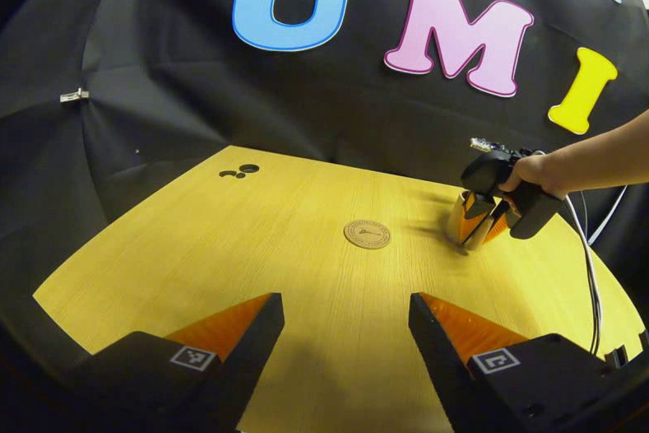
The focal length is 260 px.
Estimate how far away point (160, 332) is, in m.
0.191
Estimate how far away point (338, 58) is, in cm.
55.3
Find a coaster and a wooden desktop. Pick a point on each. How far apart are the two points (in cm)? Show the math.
Coaster: pixel (367, 235), depth ≈ 47.4 cm
Wooden desktop: pixel (194, 249), depth ≈ 34.0 cm
Offset in the image plane ≈ 27.0 cm
Depth offset = 47.4 − 34.0 = 13.4 cm
Straight-line distance = √(offset in the image plane² + depth offset²) = √(27.0² + 13.4²) = 30.1 cm
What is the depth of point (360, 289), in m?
0.344
